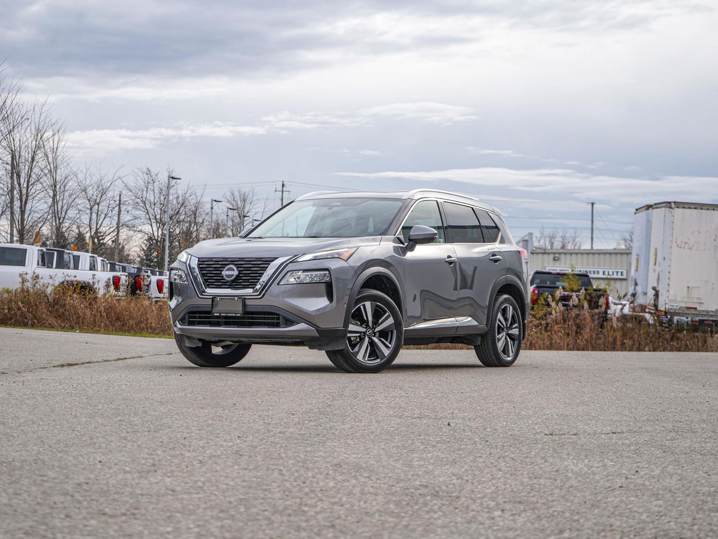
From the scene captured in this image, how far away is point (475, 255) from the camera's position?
10551mm

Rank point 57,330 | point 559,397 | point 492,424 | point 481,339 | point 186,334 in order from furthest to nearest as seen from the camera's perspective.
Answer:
point 57,330 > point 481,339 > point 186,334 > point 559,397 > point 492,424

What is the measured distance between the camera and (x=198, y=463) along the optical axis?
168 inches

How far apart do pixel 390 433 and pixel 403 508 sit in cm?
174

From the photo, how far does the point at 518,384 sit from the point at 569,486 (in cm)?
441

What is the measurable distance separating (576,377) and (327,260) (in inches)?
114

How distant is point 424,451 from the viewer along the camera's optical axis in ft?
15.6

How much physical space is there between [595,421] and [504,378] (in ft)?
9.52

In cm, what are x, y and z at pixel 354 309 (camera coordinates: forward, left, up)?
(871, 4, -38)

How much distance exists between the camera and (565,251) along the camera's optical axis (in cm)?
4522

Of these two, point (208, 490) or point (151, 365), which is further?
point (151, 365)

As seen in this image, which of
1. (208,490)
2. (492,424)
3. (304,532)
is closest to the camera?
(304,532)

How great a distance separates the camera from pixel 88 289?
18.8 m

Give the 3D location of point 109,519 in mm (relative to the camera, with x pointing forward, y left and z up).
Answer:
(3266, 881, -882)

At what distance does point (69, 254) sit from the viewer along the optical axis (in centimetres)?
3014

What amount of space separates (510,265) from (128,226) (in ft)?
199

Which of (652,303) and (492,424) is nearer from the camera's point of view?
(492,424)

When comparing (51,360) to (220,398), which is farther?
(51,360)

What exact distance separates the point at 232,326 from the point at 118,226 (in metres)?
59.0

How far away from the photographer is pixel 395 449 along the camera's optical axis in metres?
4.79

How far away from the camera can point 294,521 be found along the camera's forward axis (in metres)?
3.31

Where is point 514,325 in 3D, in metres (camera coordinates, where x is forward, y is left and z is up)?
(11.24, -1.89, -0.68)

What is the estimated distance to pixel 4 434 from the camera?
4894mm
